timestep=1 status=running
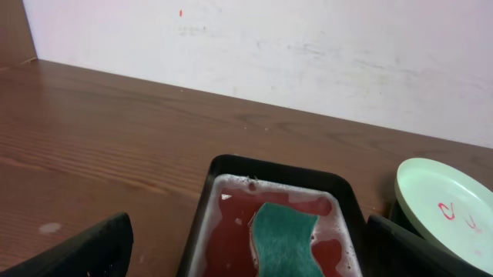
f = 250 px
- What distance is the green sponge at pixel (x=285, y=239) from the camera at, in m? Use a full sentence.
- The green sponge at pixel (x=285, y=239) sits 0.254 metres from the camera.
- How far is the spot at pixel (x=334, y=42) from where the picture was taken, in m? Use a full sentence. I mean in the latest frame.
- The distance from the camera to the spot at pixel (x=334, y=42) is 0.533 metres.
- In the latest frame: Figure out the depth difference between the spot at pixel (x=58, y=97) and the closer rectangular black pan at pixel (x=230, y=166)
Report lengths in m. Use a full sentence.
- The camera's distance to the spot at pixel (x=58, y=97) is greater than its distance to the rectangular black pan at pixel (x=230, y=166) by 0.128 metres.
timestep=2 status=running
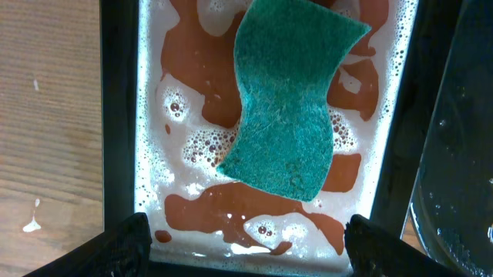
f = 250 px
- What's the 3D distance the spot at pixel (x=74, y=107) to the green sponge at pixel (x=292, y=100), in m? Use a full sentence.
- The green sponge at pixel (x=292, y=100) lies at a distance from the spot at pixel (x=74, y=107) of about 0.159 metres.
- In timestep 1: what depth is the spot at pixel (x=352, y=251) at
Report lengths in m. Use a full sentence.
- The z-distance from the camera to the spot at pixel (x=352, y=251) is 0.278 metres.
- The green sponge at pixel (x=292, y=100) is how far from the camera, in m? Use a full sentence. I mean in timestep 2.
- The camera is separated from the green sponge at pixel (x=292, y=100) by 0.148 metres.
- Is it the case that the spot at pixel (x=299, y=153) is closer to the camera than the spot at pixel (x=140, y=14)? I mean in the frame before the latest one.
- Yep
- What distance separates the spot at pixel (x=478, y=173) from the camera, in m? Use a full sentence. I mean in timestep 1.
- The camera depth at the spot at pixel (x=478, y=173) is 0.514 metres.
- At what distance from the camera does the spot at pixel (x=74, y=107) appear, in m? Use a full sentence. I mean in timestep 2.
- From where the picture was taken, the spot at pixel (x=74, y=107) is about 0.183 metres away.
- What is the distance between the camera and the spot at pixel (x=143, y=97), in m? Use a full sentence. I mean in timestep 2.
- The z-distance from the camera to the spot at pixel (x=143, y=97) is 0.170 metres.
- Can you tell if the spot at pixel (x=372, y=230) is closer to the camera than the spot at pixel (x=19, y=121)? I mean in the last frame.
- Yep
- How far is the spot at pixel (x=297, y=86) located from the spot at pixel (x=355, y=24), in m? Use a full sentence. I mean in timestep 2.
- distance from the spot at pixel (x=297, y=86) to the spot at pixel (x=355, y=24) is roughly 0.046 metres
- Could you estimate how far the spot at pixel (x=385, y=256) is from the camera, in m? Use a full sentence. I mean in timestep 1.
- The depth of the spot at pixel (x=385, y=256) is 0.082 metres.
